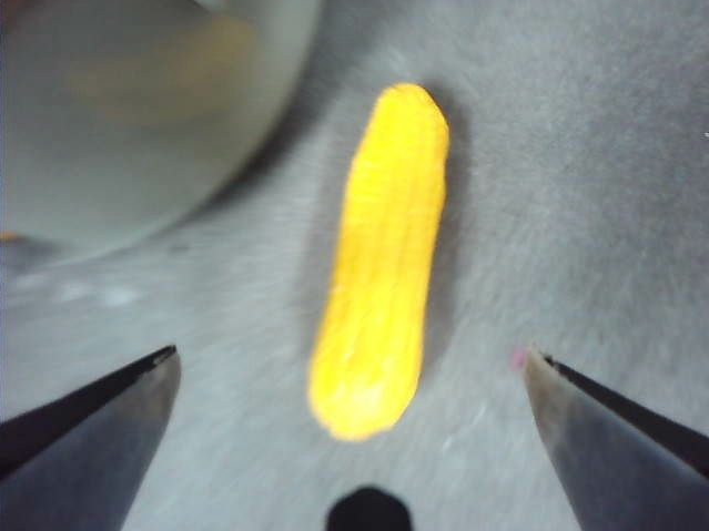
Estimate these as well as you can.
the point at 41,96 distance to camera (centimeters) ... 12.2
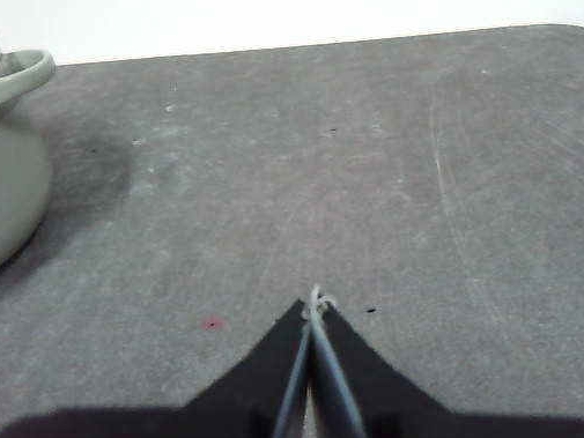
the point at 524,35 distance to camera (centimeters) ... 68.5
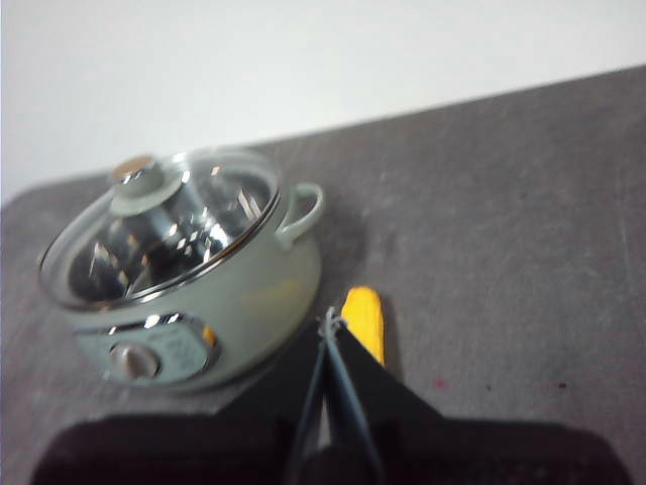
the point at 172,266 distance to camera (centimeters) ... 52.3
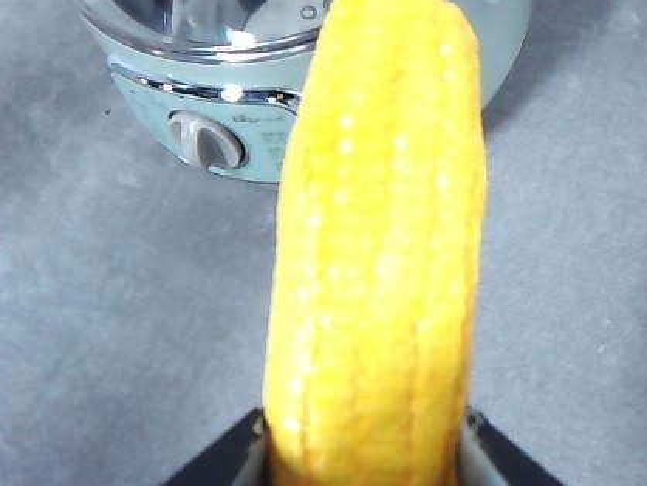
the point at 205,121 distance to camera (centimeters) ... 34.6
